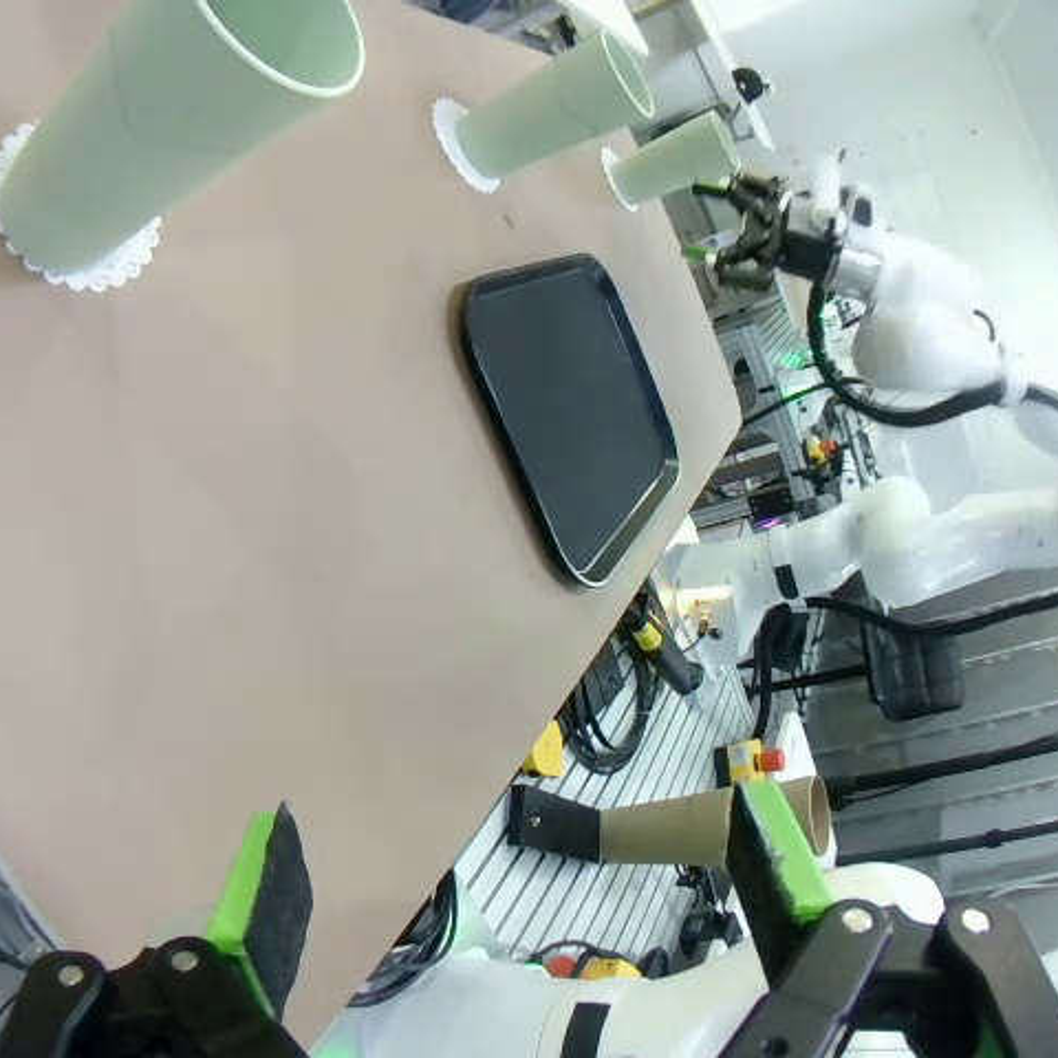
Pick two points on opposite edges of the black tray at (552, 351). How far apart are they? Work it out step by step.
Real size: about 26.2 cm
Edge pixels: (519, 269), (631, 542)
Apparent size = sqrt((631 - 519)^2 + (542 - 269)^2) = 295 px
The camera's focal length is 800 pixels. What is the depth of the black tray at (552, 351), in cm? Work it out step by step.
Depth = focal length * real size / apparent size = 800 * 26.2 / 295 = 71.1 cm
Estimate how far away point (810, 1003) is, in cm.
8.1
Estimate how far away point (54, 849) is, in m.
0.25
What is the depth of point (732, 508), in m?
2.91
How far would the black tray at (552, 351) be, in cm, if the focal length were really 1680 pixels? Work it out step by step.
Depth = focal length * real size / apparent size = 1680 * 26.2 / 295 = 149.2 cm
